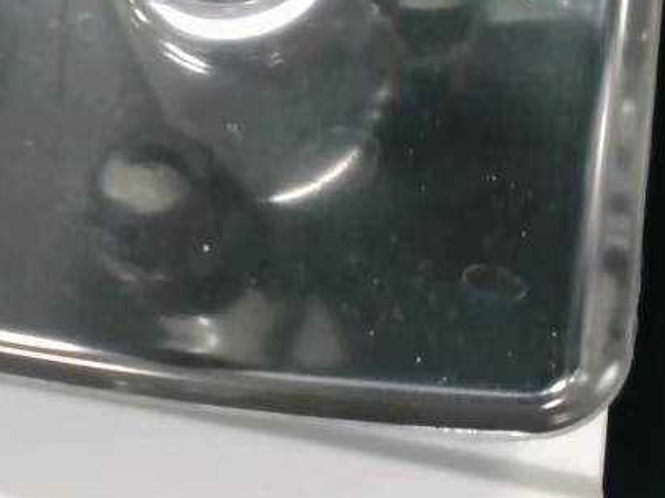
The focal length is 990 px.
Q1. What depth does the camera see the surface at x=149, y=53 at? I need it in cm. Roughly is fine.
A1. 17 cm.

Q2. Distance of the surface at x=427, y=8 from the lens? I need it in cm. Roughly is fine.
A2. 17 cm.

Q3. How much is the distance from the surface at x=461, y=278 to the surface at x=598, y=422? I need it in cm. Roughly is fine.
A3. 4 cm.

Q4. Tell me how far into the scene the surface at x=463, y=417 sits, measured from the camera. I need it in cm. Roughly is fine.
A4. 14 cm.

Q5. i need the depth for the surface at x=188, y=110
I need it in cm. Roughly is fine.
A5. 16 cm.

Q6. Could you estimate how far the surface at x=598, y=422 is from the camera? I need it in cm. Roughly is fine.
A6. 17 cm.

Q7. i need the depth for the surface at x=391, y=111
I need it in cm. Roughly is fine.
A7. 16 cm.

